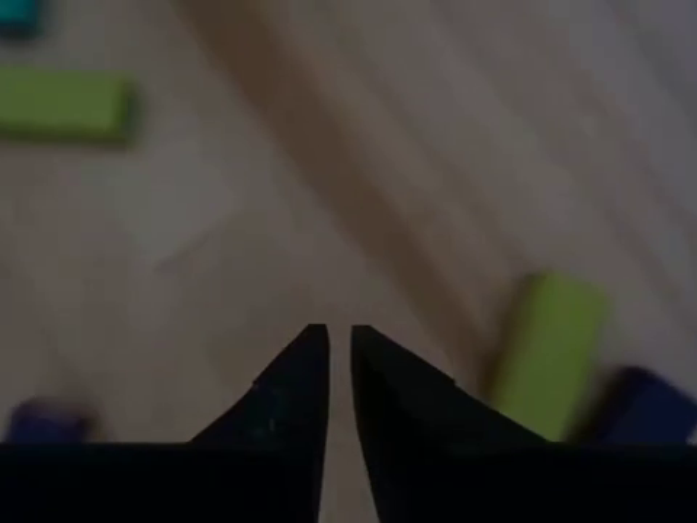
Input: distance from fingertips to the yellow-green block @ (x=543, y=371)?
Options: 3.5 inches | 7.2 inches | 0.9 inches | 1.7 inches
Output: 3.5 inches
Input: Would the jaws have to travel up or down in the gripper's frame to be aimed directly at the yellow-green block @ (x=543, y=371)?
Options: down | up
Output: down
